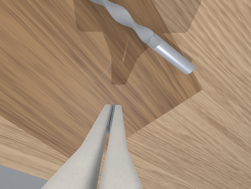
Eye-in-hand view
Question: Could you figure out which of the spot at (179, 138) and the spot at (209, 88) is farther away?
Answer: spot at (179, 138)

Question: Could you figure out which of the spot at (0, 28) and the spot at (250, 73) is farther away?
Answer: spot at (250, 73)

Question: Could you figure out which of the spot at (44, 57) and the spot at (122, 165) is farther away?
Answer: spot at (44, 57)

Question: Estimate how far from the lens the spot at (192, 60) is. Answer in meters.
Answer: 0.132

